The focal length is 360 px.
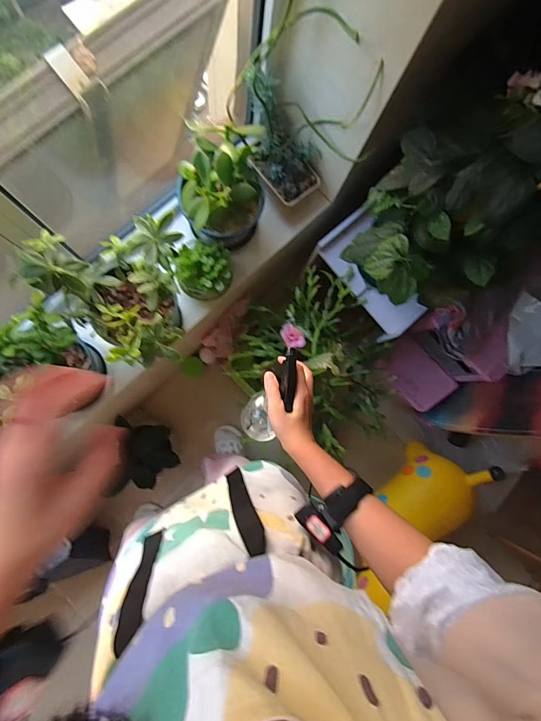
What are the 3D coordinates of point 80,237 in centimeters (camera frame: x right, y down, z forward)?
(-49.3, -31.7, 94.3)

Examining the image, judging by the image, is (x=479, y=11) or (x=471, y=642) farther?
(x=479, y=11)

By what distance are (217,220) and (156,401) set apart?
28.43 inches

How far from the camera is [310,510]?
18.41 inches

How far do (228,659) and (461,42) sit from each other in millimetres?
1093

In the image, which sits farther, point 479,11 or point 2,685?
point 479,11

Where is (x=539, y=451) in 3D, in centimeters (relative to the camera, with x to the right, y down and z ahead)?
(82.7, 28.0, 110.9)

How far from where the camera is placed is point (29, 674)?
0.810 ft

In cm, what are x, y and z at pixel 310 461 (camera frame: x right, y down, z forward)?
(5.3, 13.4, 47.4)

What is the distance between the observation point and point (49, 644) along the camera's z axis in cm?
25.5

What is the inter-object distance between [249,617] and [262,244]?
2.863 feet

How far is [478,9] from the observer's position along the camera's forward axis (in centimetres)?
72.8

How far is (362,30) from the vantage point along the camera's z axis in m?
0.579

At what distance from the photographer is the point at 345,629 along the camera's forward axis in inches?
9.31

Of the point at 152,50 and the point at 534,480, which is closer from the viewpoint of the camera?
the point at 152,50

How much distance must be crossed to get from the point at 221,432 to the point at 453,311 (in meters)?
0.824

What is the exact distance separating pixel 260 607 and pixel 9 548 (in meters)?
0.175

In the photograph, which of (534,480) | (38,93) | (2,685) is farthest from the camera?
(534,480)

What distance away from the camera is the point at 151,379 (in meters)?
1.232

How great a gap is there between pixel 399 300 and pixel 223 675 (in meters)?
0.529

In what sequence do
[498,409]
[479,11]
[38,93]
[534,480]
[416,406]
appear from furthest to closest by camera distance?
1. [534,480]
2. [416,406]
3. [498,409]
4. [479,11]
5. [38,93]

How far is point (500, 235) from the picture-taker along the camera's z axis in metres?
0.565

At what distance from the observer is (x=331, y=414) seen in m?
0.992
